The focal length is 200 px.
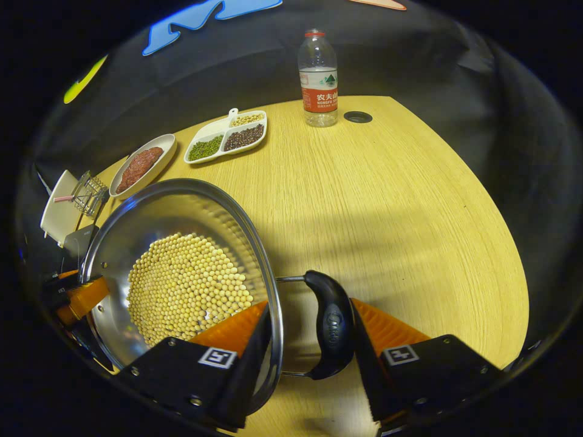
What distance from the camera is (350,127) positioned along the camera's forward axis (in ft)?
0.962

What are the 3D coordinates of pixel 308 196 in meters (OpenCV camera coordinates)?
(0.019, -0.028, 0.219)

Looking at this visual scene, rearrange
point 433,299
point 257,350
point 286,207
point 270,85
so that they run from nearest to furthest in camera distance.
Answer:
point 257,350
point 433,299
point 286,207
point 270,85

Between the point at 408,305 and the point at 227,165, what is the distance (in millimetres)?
312

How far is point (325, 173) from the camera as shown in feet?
0.775

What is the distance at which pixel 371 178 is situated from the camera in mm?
220

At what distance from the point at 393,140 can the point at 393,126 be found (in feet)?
0.191

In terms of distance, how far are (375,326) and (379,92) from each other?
1.794 ft

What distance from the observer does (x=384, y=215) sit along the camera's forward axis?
18.8 cm

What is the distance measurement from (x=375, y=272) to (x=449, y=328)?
0.105 meters

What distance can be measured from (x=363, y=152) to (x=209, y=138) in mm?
285

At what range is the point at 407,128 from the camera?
27.5 centimetres

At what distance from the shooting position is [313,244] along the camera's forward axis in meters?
0.185

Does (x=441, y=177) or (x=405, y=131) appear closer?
(x=441, y=177)

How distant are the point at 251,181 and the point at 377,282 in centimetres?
20.4

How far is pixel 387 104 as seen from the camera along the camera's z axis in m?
0.344

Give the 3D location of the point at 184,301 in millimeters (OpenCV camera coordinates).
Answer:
(-116, 99, 168)

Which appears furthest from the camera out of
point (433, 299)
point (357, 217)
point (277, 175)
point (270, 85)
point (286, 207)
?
point (270, 85)

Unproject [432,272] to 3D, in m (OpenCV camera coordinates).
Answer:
(0.132, 0.058, 0.143)

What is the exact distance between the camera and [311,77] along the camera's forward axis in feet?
0.728

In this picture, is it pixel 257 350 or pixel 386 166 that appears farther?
pixel 386 166

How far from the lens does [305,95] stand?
260mm

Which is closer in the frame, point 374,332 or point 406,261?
point 374,332
